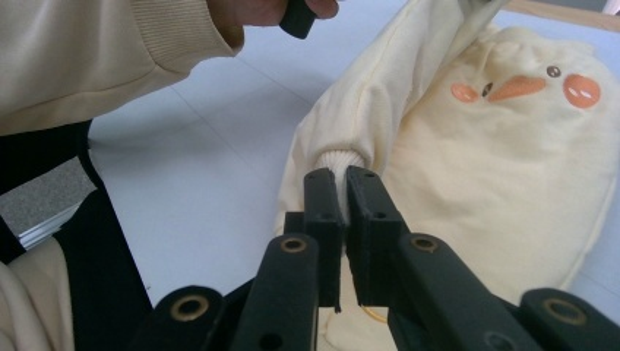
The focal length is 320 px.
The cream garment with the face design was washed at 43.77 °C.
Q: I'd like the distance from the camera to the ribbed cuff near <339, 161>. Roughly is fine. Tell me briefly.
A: About 133 millimetres.
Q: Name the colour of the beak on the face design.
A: orange
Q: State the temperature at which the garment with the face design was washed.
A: 43.77 °C
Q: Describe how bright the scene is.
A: fairly bright and evenly lit
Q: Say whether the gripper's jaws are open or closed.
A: closed or nearly closed
